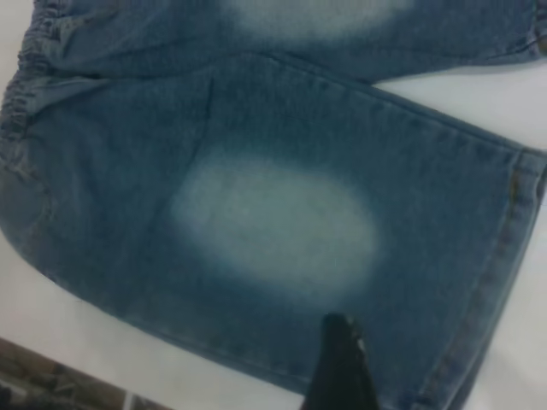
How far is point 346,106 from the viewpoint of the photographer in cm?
38.1

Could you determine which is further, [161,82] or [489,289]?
[161,82]

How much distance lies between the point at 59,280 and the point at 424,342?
0.31 m

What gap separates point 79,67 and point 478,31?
1.125 feet

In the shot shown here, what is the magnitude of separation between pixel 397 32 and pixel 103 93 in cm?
25.8

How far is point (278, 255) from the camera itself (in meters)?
0.38

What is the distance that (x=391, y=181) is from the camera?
0.36 m

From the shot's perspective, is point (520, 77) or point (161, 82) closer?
point (520, 77)

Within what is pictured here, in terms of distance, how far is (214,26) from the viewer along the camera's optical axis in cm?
44.5

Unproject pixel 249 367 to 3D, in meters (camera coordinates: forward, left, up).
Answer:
(0.367, 0.013, -0.111)

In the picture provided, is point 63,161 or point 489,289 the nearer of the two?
point 489,289

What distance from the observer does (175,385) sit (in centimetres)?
39.0

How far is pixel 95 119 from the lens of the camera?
0.47 m

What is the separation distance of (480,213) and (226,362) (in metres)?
0.20

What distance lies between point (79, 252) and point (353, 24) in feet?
0.96

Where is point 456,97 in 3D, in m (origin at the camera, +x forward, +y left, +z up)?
(0.352, -0.126, 0.075)

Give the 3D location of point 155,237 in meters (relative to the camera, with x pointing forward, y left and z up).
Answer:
(0.425, 0.093, -0.022)

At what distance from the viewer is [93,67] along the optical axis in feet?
1.57

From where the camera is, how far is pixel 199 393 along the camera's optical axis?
0.38 m

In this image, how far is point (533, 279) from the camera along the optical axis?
1.007 ft

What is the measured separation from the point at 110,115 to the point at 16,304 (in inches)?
7.55
